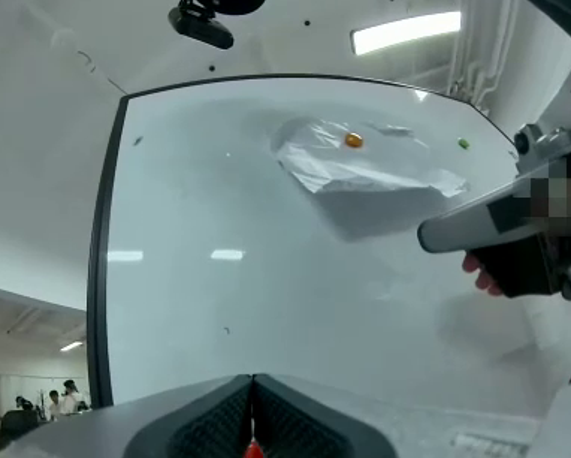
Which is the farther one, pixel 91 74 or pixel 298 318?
pixel 91 74

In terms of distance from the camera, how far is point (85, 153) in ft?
5.87

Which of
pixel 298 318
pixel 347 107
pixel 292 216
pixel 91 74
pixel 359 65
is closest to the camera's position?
pixel 298 318

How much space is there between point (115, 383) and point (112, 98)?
8.077 feet

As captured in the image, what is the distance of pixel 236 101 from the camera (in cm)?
39.3

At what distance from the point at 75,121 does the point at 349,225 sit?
2.65 m

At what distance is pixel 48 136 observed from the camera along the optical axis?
1.45 meters

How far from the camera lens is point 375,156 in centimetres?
34.2

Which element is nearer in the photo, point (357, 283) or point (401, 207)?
point (357, 283)

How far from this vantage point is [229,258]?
0.21 metres

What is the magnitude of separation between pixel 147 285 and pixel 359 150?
339mm

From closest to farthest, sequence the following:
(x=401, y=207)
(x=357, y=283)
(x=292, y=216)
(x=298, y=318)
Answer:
1. (x=298, y=318)
2. (x=357, y=283)
3. (x=292, y=216)
4. (x=401, y=207)

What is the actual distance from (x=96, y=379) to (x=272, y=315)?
6.22 inches

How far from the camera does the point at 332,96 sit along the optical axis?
0.46 metres

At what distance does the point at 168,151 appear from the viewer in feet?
0.93

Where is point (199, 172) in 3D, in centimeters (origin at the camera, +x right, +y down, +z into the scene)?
(-10.5, -7.2, 26.6)

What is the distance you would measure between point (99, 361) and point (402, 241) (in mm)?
327

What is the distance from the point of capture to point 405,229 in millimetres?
268

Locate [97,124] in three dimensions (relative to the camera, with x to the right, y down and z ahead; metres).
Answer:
(-1.785, -1.104, 1.685)

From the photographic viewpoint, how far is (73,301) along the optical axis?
1.75 metres

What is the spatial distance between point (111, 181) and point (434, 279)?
15.91 inches

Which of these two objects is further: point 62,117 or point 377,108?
point 62,117

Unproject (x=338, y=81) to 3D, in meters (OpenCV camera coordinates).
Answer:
(0.144, -0.376, 0.540)
